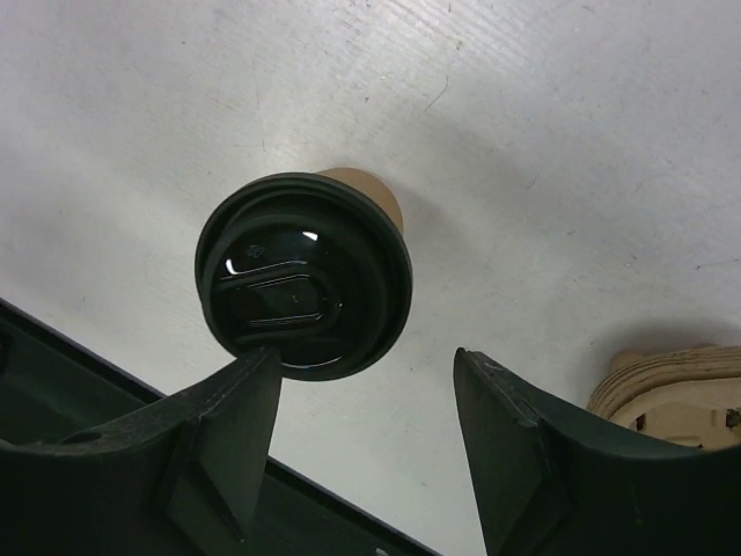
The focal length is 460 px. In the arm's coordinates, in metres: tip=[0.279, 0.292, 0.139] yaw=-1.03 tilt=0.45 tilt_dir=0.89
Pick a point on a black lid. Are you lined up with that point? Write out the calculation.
Black lid: at (305, 269)
Spot straight below the gripper: (369, 303)
Offset right in the picture ≈ -0.023 m
Offset up in the picture ≈ 0.012 m
Picture right, in the arm's axes = (cos(yaw), sin(yaw)) = (cos(-1.03), sin(-1.03)) = (0.515, -0.857)
Picture up, in the arm's axes = (-sin(yaw), cos(yaw)) = (0.857, 0.515)
Move = offset right · picture right + offset up · picture up = -0.023 · (0.515, -0.857) + 0.012 · (0.857, 0.515) = (-0.002, 0.026) m
New position = tip + move = (0.279, 0.292) + (-0.002, 0.026) = (0.277, 0.318) m
Length of the move = √((-0.002)² + 0.026²) = 0.026 m
Lined up (within 0.02 m)? 0.026 ≥ 0.02, so no
